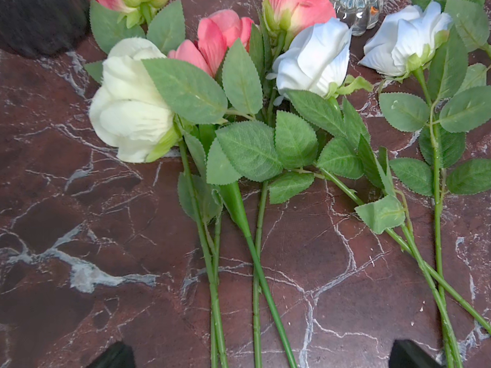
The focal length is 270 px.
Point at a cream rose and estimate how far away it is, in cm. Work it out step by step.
Location: (130, 100)
Endpoints: (90, 107), (161, 96)
Apparent span = √((161 − 90)² + (107 − 96)²) = 72 px
Actual span ≈ 4.9 cm
Distance from the camera = focal length × actual span ÷ apparent span = 270 × 4.9 ÷ 72 = 18.4 cm
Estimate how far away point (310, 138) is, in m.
0.221
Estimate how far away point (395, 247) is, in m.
0.259
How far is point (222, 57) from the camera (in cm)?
23.2
